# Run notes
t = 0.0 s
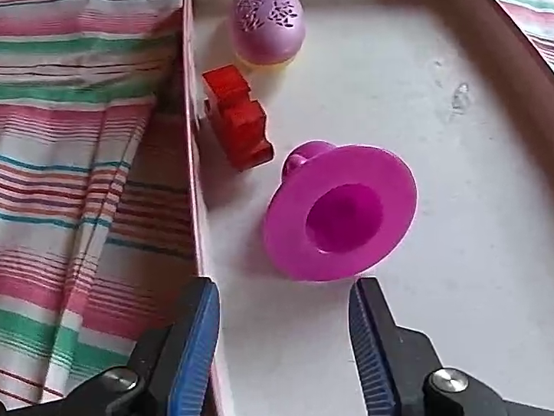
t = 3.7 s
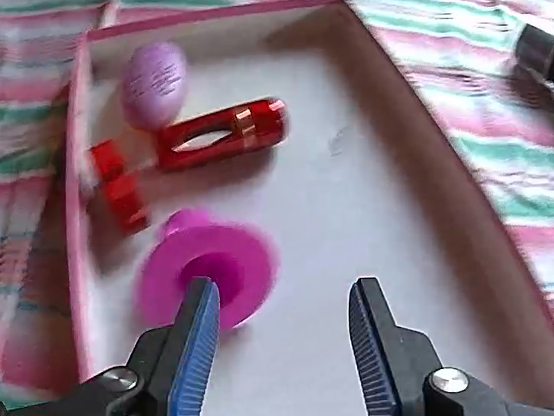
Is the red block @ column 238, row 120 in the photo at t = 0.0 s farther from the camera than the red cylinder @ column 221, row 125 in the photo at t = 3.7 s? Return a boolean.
false

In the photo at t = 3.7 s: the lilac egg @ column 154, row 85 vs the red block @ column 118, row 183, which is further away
the lilac egg

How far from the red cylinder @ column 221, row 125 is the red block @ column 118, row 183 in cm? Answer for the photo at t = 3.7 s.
6.1 cm

